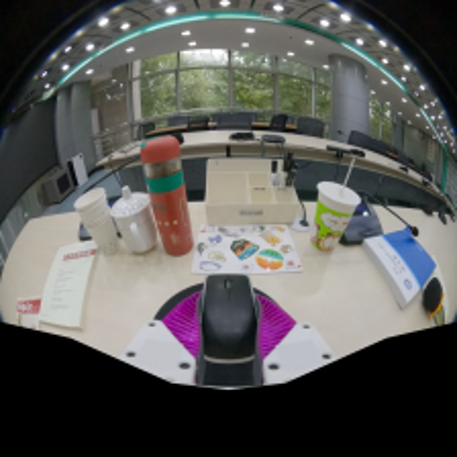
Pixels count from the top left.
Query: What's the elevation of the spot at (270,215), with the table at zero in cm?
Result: The spot at (270,215) is 2.7 cm above the table.
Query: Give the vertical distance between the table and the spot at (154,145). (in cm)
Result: Relative to the table, the height of the spot at (154,145) is 21.6 cm.
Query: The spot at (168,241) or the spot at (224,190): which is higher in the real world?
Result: Of the spot at (168,241) and the spot at (224,190), the spot at (224,190) is higher.
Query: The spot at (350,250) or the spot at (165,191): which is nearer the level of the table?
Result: Of the spot at (350,250) and the spot at (165,191), the spot at (350,250) is lower.
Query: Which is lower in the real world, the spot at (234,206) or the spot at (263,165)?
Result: The one that's lower is the spot at (234,206).
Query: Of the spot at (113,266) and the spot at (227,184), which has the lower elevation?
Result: Of the spot at (113,266) and the spot at (227,184), the spot at (113,266) is lower.
